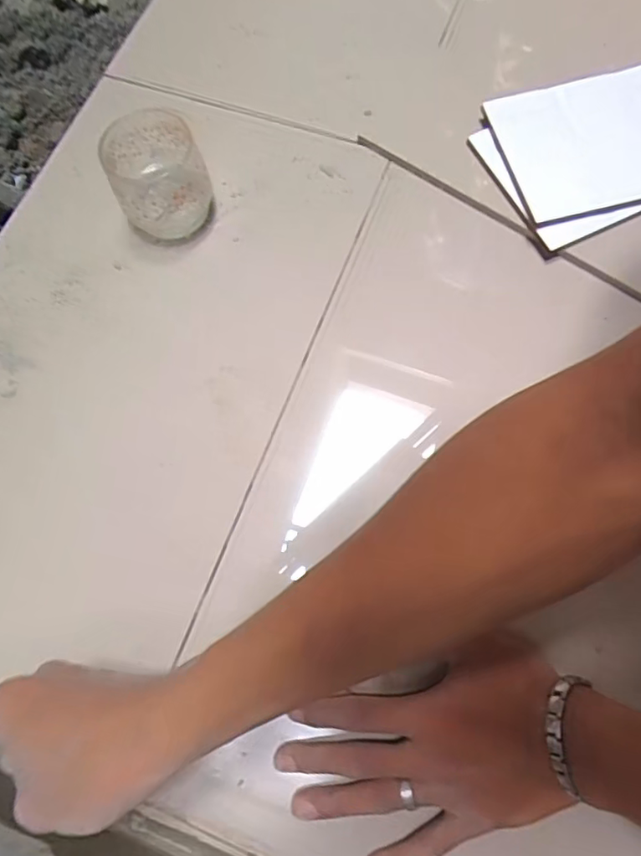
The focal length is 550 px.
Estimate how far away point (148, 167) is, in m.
0.414
